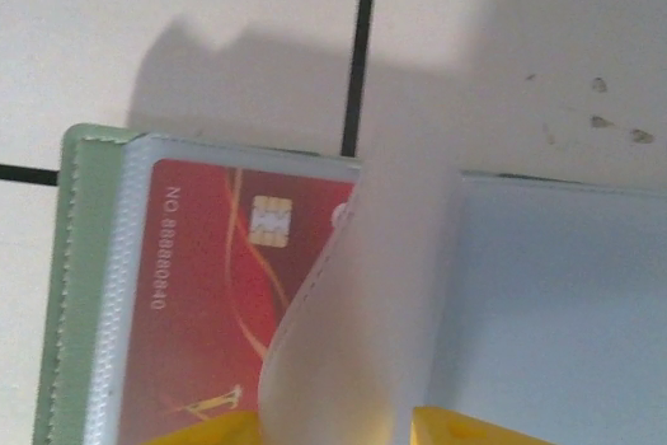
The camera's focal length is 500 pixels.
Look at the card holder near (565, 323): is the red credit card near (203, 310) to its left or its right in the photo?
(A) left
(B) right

A

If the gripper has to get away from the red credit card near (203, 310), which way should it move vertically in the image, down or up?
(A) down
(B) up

A

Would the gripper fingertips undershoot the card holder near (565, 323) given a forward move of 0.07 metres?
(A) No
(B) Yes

A

